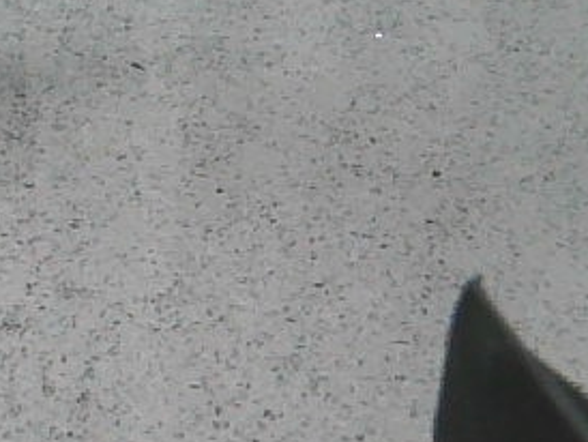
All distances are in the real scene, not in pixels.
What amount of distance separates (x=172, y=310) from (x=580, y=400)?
262mm

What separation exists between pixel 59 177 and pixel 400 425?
0.149 meters

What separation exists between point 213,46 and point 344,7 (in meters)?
0.067

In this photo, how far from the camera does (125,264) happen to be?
1.190 ft

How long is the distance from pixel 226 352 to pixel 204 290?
2.5 cm

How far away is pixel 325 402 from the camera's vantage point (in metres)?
0.339

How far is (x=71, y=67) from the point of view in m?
0.423

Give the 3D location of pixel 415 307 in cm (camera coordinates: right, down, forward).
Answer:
(4.0, 2.9, 36.8)

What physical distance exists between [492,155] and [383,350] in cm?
10.5

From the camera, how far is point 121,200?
381 mm

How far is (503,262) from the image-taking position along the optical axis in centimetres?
38.7

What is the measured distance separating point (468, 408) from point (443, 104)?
1.104ft

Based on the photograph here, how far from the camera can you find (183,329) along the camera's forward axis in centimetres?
34.9

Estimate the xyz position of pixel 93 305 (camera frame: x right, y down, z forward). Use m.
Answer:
(-0.066, 0.028, 0.350)

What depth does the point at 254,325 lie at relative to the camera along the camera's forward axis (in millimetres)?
354

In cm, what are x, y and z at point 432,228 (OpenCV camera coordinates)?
(4.9, 0.2, 39.3)

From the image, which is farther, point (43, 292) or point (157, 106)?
point (157, 106)

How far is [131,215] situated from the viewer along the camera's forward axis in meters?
0.377

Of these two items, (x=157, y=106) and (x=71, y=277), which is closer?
(x=71, y=277)

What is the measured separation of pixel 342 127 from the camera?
1.381 feet

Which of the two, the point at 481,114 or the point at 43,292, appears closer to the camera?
the point at 43,292
